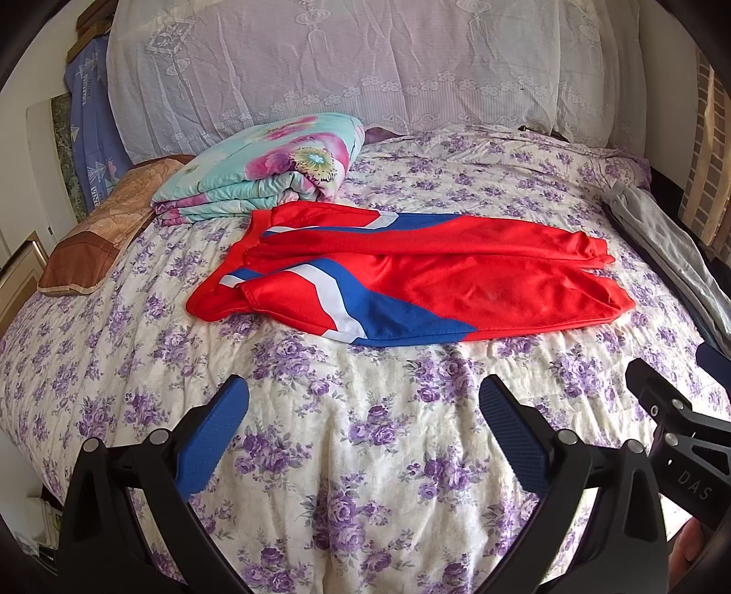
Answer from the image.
(1) distance from camera to the folded floral quilt at pixel (264, 173)?
Solution: 44.2 cm
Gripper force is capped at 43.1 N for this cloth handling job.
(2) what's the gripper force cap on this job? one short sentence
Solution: The gripper force is capped at 43.1 N.
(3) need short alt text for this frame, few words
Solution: Red garment laid out on a bed
(4) Measure how far the folded floral quilt at pixel (264, 173) and the spot at (386, 237) are from each other.
Solution: 25.5 cm
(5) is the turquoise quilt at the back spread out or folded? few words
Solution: Folded up
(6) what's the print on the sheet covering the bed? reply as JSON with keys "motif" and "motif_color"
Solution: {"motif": "flowers", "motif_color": "purple"}
